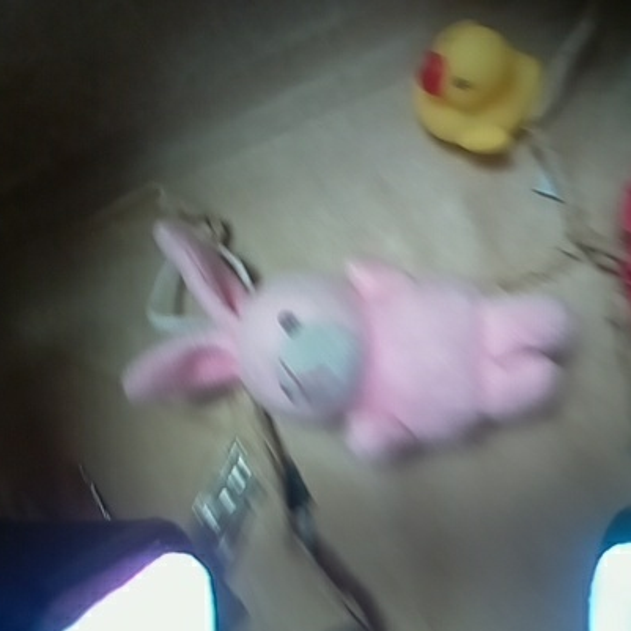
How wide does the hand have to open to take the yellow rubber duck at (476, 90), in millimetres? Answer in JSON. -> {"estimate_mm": 33}
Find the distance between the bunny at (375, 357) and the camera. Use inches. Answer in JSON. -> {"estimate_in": 4.7}
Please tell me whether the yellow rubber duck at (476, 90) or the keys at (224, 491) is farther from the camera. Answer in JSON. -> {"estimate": "keys"}
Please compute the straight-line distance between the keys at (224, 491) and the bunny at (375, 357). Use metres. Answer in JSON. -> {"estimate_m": 0.064}
